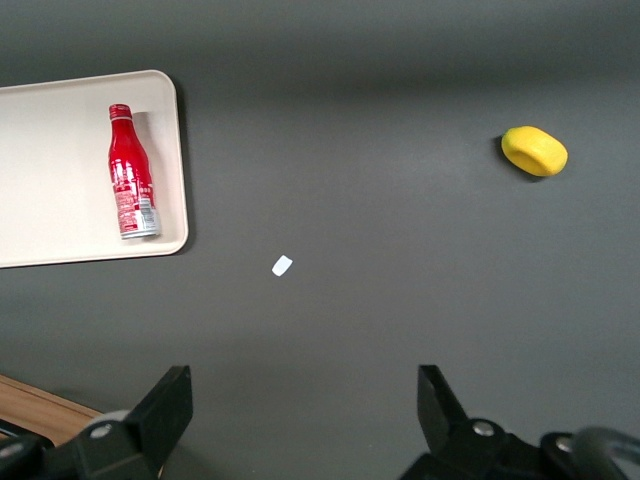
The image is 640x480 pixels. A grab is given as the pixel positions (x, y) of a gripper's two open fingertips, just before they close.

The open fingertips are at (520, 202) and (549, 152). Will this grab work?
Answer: No

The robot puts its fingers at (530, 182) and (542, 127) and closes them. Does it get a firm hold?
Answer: Yes

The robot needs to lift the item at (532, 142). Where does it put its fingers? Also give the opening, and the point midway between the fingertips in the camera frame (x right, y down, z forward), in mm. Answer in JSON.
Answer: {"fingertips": [[506, 169], [559, 136]], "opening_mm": 81, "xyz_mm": [278, -116, 510]}

